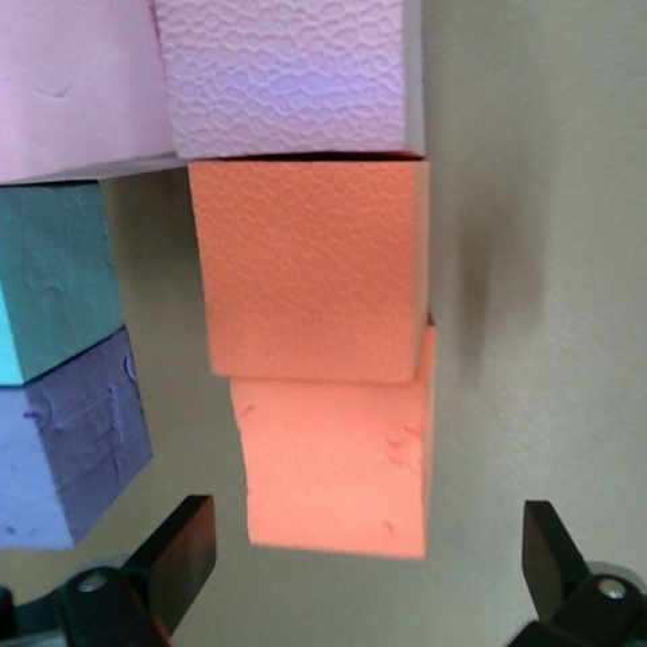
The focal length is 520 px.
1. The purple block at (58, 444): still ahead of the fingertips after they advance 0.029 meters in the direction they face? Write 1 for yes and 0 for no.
0
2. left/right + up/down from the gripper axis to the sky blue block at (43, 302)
Aligning the claw with the sky blue block at (43, 302) in the tool frame takes 0.11 meters left and 0.07 meters up.
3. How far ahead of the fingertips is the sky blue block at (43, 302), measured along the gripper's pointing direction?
Measured along the approach axis, the fingertips are short of the sky blue block at (43, 302) by 0.01 meters.
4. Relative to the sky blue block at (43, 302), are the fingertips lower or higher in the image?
The fingertips are lower in the image.
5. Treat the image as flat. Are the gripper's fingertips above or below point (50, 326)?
The gripper's fingertips appear below point (50, 326) in the image.
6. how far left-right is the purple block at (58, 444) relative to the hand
Lining my fingers up with the purple block at (58, 444) takes a sideways move of 0.11 meters left.
